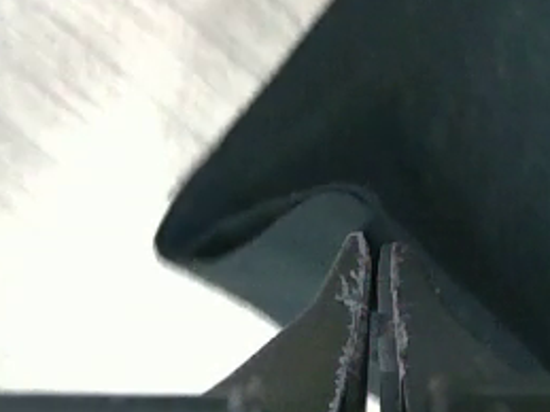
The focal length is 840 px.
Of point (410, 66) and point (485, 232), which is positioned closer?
point (410, 66)

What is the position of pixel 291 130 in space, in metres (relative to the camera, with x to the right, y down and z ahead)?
(0.006, -0.022, 0.248)

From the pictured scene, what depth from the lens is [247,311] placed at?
27.9cm

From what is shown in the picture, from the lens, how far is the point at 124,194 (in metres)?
0.260

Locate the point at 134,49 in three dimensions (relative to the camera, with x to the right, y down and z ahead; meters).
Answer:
(-0.038, -0.044, 0.238)

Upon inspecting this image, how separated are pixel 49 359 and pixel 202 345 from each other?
5.0 centimetres

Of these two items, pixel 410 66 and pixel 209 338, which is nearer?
pixel 410 66

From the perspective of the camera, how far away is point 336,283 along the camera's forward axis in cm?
12.1

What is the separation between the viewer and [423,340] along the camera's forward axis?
9.6cm

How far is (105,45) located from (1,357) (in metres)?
0.114

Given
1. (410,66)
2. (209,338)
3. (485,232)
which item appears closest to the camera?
(410,66)

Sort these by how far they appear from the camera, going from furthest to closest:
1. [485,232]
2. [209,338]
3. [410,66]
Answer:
[209,338] > [485,232] > [410,66]

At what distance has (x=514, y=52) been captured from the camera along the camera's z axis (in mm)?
235

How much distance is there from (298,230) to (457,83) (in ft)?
0.219

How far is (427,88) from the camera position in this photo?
0.240 m

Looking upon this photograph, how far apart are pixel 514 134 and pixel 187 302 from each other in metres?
0.117

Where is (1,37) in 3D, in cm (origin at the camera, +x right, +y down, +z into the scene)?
(-7.4, -4.6, 23.8)

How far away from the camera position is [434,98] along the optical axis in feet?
0.794

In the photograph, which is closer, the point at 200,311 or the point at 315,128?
the point at 315,128

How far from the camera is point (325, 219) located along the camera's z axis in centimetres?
26.0

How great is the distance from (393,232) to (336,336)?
0.168 meters

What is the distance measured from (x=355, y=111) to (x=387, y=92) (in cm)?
1.1

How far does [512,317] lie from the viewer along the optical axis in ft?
0.910
